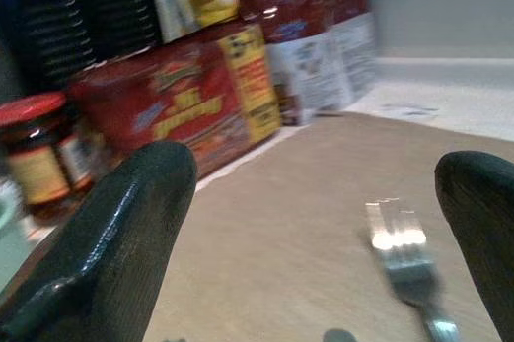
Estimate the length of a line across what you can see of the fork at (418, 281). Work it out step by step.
Real size ≈ 2.7 cm
Edge pixels: (392, 291), (437, 275)
Apparent size = √((437 − 392)² + (291 − 275)²) = 48 px
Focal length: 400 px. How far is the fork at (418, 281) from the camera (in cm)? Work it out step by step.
Depth = focal length × real size ÷ apparent size = 400 × 2.7 ÷ 48 = 22.5 cm
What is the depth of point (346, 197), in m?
0.308
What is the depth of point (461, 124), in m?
0.385
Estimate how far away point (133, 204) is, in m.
0.068
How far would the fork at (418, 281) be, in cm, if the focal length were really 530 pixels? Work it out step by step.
Depth = focal length × real size ÷ apparent size = 530 × 2.7 ÷ 48 = 29.8 cm
